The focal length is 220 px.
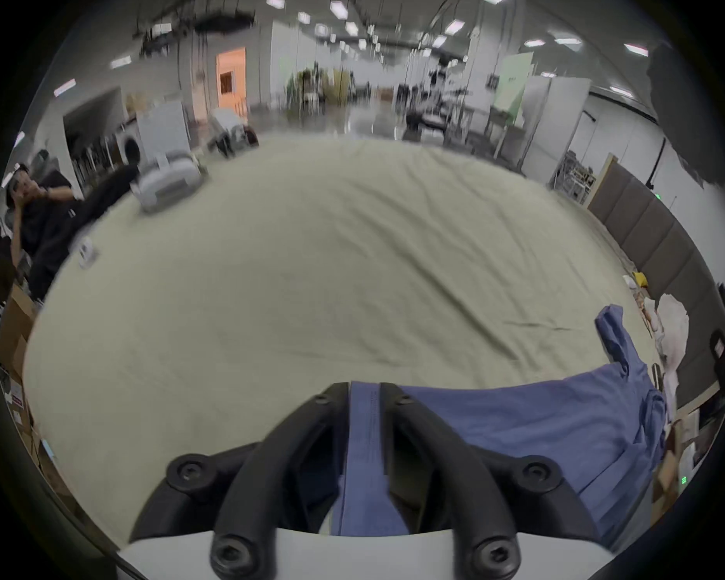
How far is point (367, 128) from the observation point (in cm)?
300.7

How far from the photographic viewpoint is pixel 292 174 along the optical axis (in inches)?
16.50

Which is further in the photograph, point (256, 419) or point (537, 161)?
point (537, 161)

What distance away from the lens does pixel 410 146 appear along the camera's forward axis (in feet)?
2.187

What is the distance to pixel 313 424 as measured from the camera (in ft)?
0.236

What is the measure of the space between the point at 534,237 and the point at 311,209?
1.489 ft

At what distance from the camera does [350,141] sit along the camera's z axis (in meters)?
0.636

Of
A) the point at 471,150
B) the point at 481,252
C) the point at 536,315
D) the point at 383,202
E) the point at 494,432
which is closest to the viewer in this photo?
the point at 494,432

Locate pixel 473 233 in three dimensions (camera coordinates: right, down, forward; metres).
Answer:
(0.188, -0.097, 0.336)

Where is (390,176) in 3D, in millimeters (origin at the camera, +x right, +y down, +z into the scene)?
(63, -254, 447)

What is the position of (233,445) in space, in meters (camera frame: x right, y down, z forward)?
(-0.101, 0.122, 0.125)

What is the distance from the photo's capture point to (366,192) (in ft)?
1.245

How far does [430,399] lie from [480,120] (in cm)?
515.7

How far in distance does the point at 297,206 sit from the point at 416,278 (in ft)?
0.733

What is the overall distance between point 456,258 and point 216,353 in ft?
1.011

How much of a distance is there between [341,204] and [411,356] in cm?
26.6

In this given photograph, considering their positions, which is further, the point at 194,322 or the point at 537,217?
the point at 537,217

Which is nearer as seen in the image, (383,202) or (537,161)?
(383,202)

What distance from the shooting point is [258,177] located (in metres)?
0.407

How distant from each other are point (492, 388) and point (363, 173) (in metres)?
0.460

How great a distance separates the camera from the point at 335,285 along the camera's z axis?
0.236 m

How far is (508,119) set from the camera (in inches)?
85.64

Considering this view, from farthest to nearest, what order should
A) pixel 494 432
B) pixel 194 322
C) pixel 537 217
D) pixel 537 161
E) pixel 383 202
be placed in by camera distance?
pixel 537 161
pixel 537 217
pixel 383 202
pixel 194 322
pixel 494 432
